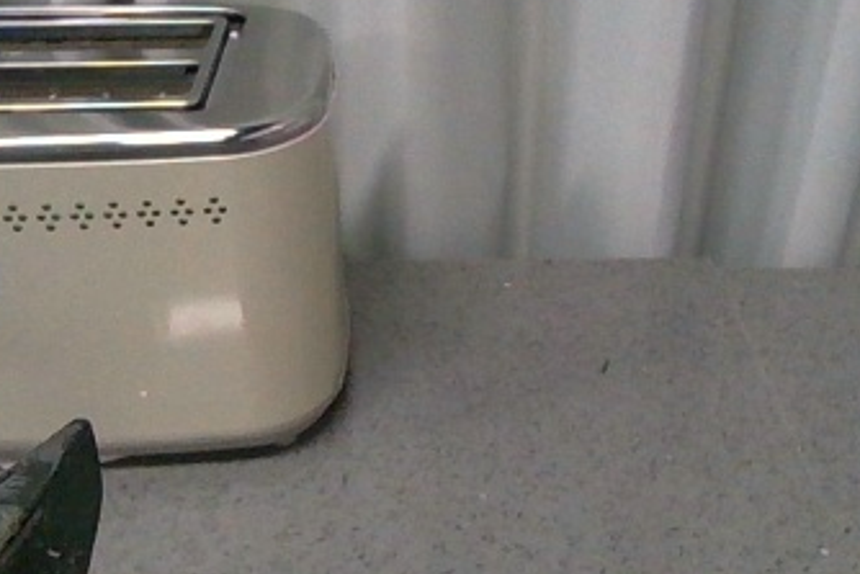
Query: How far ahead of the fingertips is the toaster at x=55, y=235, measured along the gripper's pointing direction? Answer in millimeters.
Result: 283
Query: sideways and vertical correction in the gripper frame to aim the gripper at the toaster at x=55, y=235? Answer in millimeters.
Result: 156 to the left, 146 down
